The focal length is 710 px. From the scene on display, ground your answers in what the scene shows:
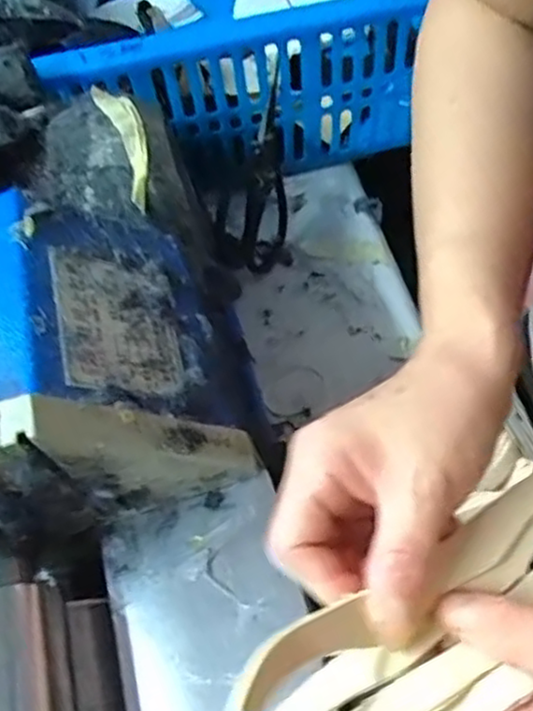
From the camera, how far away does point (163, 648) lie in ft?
0.992

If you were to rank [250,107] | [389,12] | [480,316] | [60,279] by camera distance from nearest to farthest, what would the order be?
1. [480,316]
2. [60,279]
3. [389,12]
4. [250,107]

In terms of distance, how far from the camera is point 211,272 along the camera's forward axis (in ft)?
1.486

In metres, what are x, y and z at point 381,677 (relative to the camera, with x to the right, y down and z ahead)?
(0.038, 0.107, 0.226)

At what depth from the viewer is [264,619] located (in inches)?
11.91

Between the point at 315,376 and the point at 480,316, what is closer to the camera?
the point at 480,316

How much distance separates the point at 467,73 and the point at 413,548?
214 millimetres

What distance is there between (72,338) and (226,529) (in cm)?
11.1

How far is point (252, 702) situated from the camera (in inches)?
7.44

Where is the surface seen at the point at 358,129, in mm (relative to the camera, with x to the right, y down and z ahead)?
(84, -201, 652)

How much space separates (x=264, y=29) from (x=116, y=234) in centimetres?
22.9

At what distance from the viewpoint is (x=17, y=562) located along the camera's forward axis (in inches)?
12.00

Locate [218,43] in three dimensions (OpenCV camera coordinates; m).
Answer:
(-0.033, -0.219, 0.522)

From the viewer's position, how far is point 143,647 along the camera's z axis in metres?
0.305

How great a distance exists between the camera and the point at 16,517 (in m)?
0.293

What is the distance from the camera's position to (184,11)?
2.685 ft

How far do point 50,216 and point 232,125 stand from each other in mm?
281

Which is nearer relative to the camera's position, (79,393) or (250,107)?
(79,393)

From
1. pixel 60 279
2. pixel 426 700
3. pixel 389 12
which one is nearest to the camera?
pixel 426 700

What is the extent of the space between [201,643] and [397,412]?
14.0cm

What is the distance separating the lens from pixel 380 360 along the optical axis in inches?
22.30

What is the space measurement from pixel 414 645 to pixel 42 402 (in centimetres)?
16.3
